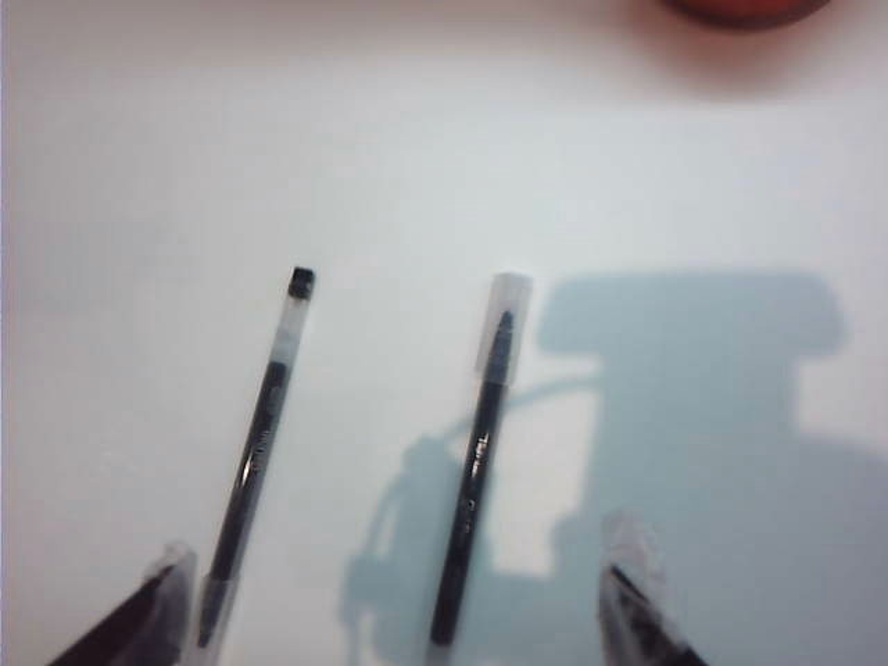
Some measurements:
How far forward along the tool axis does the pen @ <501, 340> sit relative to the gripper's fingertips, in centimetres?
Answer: 11.5
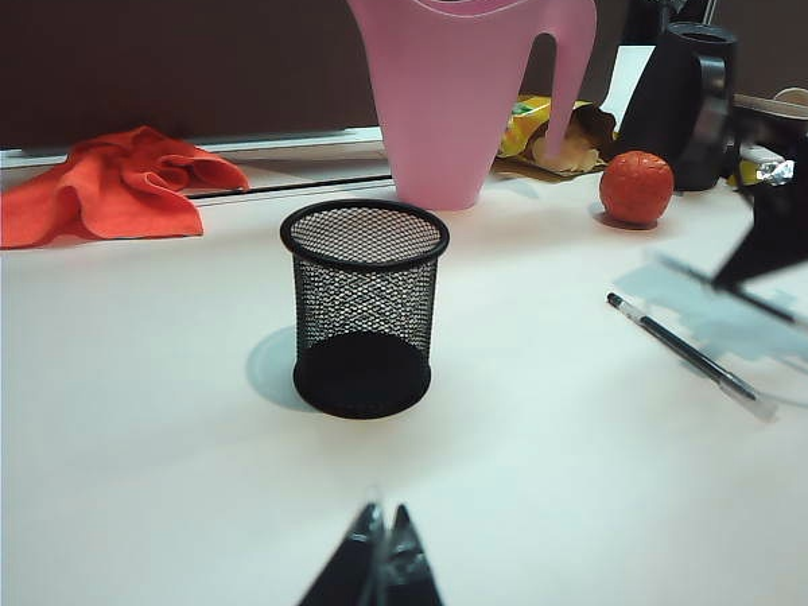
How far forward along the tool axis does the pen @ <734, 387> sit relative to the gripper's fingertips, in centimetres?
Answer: 25.1
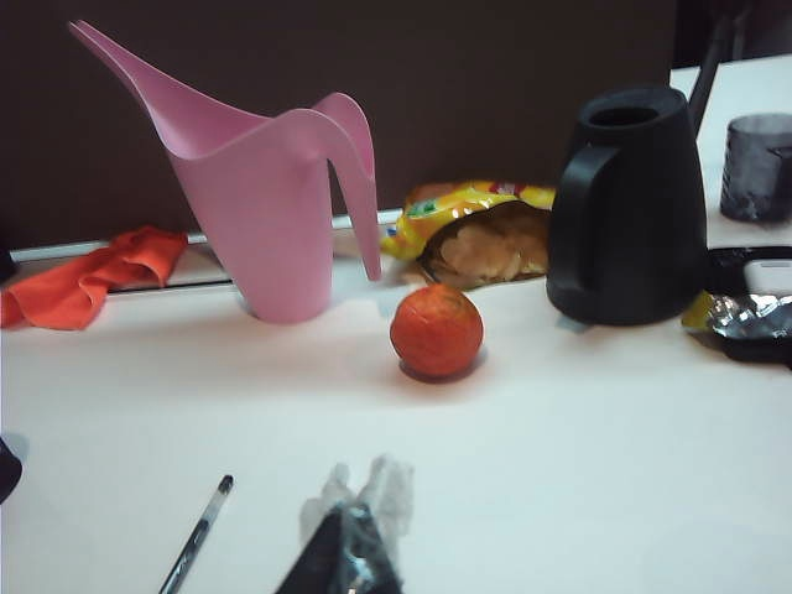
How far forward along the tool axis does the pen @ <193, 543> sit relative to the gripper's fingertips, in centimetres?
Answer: 15.4
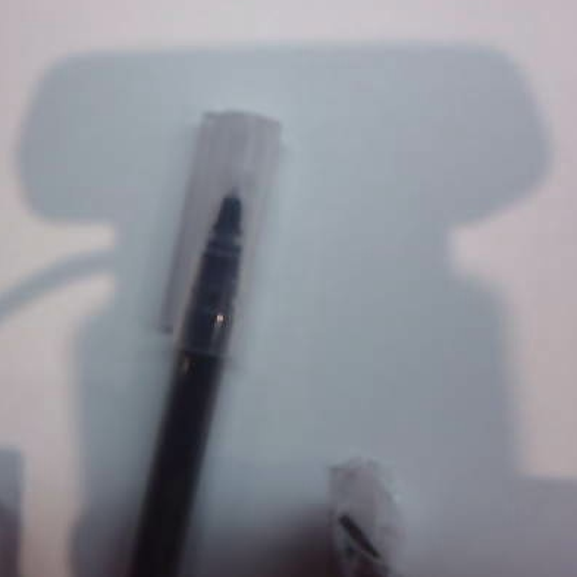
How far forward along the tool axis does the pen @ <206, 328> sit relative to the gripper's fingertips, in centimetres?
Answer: 2.3
